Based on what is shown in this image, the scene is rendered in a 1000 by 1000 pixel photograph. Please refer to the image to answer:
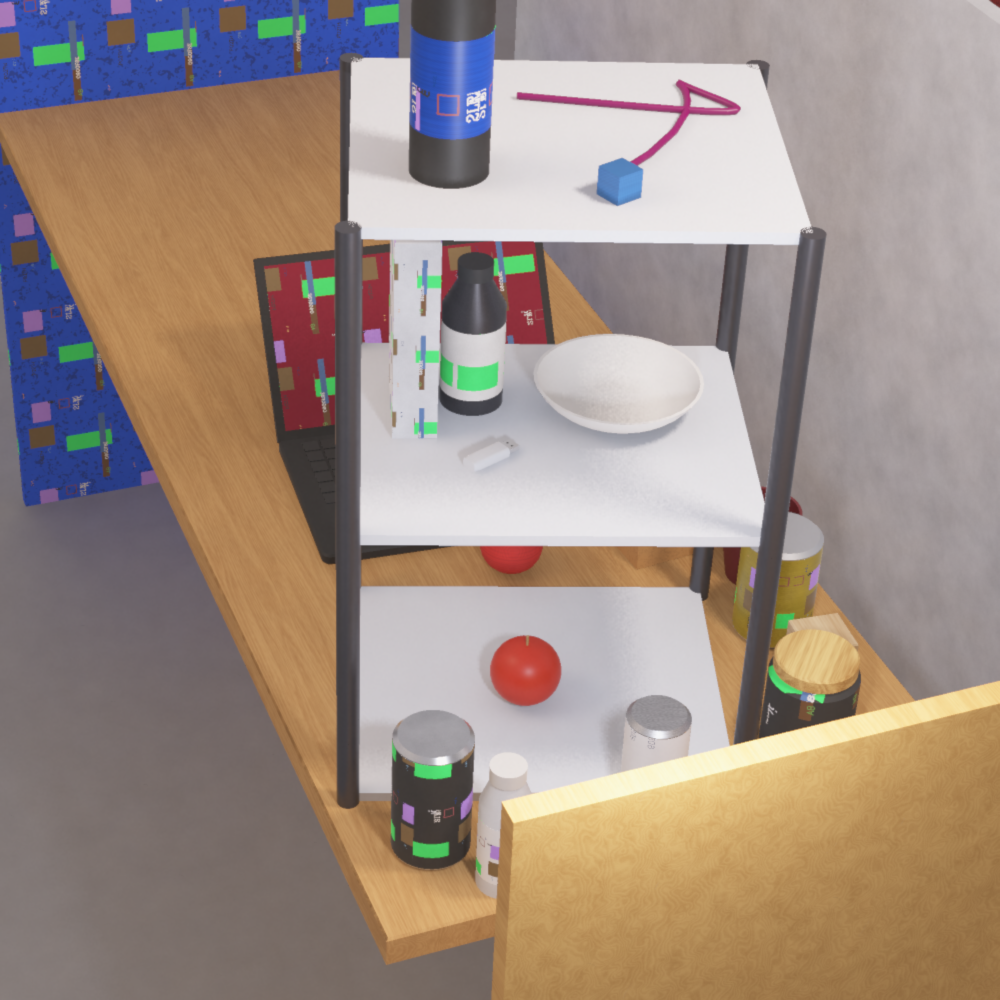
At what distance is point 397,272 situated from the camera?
1.769 metres

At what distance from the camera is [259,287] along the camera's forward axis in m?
2.317

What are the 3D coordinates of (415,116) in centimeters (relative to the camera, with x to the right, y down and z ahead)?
(-6.1, -27.6, 162.8)

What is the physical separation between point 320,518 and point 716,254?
0.728 m

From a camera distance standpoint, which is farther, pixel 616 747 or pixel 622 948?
pixel 616 747

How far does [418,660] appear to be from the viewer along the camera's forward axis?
6.726ft

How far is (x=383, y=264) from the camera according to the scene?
2350 mm

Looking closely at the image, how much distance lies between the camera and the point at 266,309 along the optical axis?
2.320 metres

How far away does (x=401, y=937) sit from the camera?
178.6 centimetres

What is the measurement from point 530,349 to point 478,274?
0.556 feet

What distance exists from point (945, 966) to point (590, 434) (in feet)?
1.712

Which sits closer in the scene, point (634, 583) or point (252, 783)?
point (634, 583)

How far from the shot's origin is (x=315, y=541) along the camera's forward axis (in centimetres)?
219.9

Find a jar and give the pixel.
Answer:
[810,682]

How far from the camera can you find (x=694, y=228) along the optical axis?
1.612 m

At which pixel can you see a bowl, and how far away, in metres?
[618, 382], 1.937 metres

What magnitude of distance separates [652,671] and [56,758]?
108.6cm

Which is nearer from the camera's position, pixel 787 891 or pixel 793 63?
pixel 787 891

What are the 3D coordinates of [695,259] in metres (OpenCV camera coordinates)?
(0.239, -0.295, 2.770)
